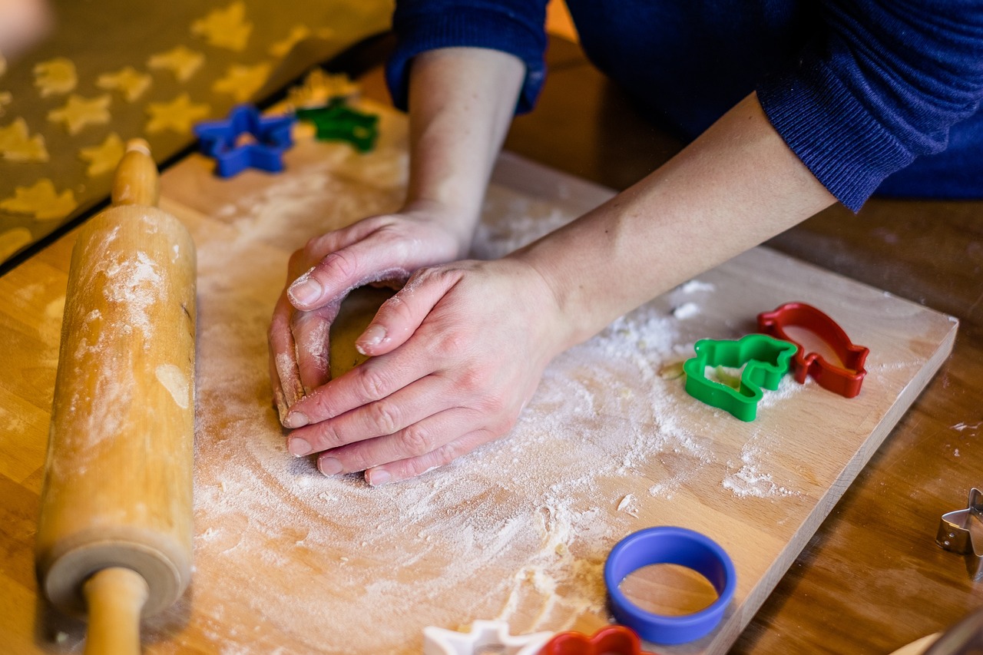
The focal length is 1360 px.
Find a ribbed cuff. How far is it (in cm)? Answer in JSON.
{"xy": [832, 132], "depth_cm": 75.3}
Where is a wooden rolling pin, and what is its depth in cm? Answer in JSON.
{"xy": [123, 416], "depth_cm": 68.4}
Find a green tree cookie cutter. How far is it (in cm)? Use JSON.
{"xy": [752, 378], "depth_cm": 81.1}
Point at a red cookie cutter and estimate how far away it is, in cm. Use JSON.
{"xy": [814, 360], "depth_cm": 81.6}
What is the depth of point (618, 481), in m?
0.756
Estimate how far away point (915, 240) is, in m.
0.935
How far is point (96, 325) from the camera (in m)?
0.733
